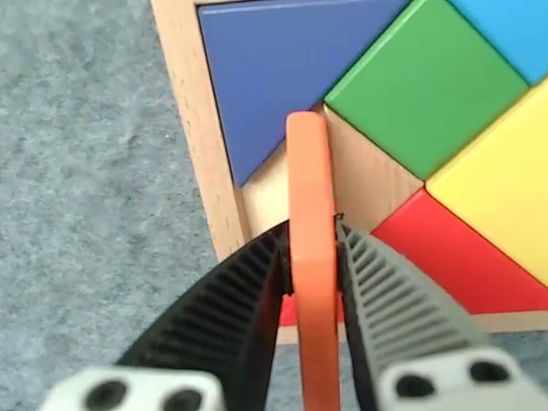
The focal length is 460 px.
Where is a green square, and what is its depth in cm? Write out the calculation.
Pixel: (425, 82)
Opposite edges: (373, 140), (479, 34)
Apparent size = √((479 - 373)² + (140 - 34)²) = 150 px
Real size ≈ 3.5 cm
Distance from the camera = focal length × real size / apparent size = 460 × 3.5 / 150 = 10.7 cm
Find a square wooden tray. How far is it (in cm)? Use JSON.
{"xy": [180, 95], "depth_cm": 11.4}
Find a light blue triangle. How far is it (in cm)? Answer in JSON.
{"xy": [533, 11], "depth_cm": 10.2}
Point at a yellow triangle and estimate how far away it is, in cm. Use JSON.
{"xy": [545, 165], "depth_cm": 12.0}
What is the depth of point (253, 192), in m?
0.13
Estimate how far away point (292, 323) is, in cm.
15.1
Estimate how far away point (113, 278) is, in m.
0.15
